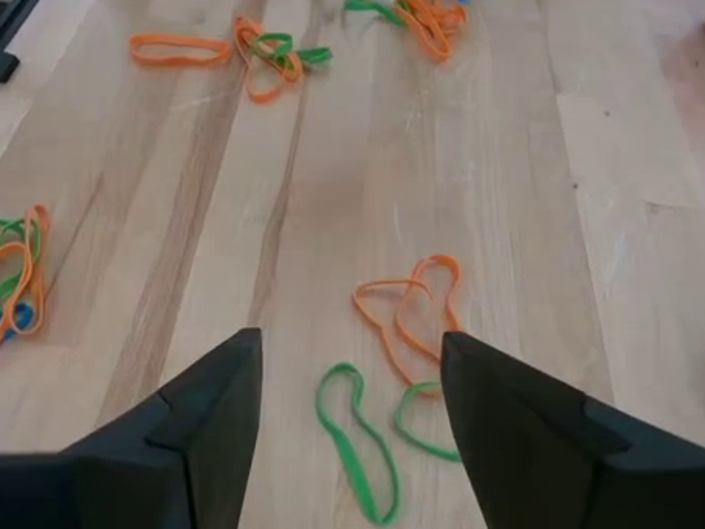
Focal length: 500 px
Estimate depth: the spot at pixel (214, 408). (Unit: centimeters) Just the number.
6.8
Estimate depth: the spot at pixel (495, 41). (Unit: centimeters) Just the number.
42.3
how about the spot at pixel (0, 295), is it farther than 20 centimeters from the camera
Yes
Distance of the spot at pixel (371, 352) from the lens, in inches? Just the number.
10.5
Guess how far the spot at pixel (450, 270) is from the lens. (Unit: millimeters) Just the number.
300
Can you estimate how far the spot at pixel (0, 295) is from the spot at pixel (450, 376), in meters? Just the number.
0.246
